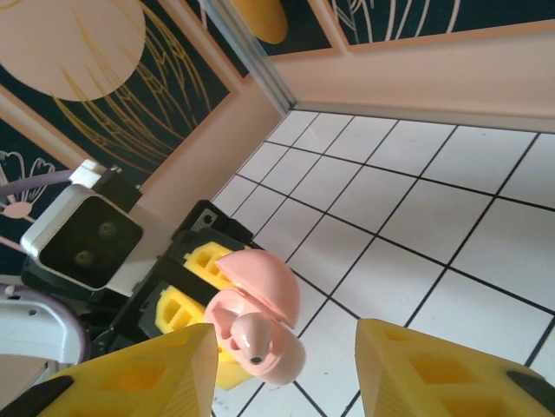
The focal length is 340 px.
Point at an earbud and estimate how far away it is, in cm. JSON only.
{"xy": [251, 329], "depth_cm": 11.8}
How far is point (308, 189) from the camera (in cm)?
58.3
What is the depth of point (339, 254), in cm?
45.9
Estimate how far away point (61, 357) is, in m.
0.284
